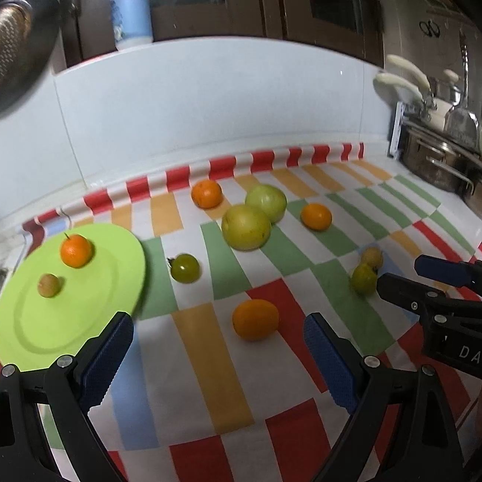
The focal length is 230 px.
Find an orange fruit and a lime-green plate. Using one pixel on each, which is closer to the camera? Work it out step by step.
Orange fruit: pixel (256, 318), depth ≈ 15.6 cm
Lime-green plate: pixel (36, 328), depth ≈ 17.8 cm
Comparison: 15.6 < 17.8
Answer: orange fruit
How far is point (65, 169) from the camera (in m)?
0.290
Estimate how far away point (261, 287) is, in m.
0.205
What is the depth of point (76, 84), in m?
0.212
